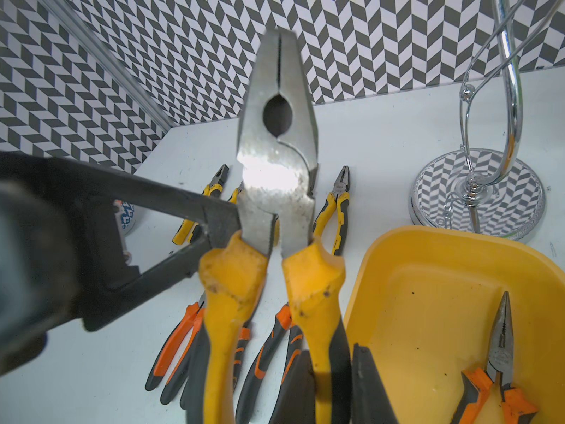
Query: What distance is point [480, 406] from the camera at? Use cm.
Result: Roughly 15.7 cm from the viewpoint.
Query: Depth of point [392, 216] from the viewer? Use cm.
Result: Estimated at 29.8 cm.
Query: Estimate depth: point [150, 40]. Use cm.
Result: Estimated at 64.7 cm.
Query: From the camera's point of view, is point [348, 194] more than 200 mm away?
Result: Yes
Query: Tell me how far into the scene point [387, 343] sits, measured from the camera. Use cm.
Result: Roughly 22.2 cm from the viewpoint.
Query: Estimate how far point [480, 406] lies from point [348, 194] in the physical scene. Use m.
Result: The distance is about 0.255 m.
